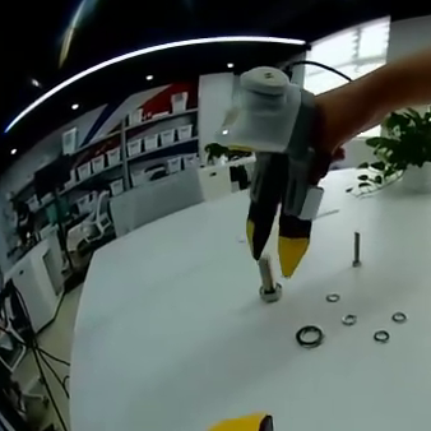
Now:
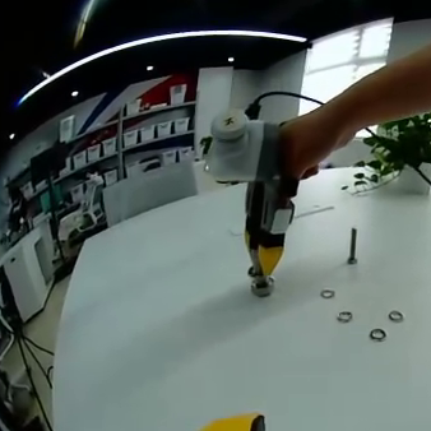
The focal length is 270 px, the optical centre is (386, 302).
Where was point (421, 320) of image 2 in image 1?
[424, 321]
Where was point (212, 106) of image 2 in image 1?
[214, 112]
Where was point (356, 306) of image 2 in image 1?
[361, 309]
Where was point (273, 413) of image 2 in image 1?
[281, 416]
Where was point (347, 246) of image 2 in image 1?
[351, 250]
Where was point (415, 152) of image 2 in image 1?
[417, 151]
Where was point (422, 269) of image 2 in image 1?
[426, 270]
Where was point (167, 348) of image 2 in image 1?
[180, 356]
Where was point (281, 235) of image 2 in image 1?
moved
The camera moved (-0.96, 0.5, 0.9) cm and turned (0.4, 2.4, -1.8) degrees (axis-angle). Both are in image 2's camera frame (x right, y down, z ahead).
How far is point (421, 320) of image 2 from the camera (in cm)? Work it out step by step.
Same point in image 1: (424, 321)
Lens distortion: small
With the camera's turn undone = (424, 321) rotated by (-0.4, -2.4, 1.8) degrees = (412, 324)
Disparity in x = 412 - 421 = -9 px, too small to triangulate
Depth ≈ 32.9 cm
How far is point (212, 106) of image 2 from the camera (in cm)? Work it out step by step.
Same point in image 1: (214, 112)
Lens distortion: too large to triangulate
Depth ≈ 278.3 cm
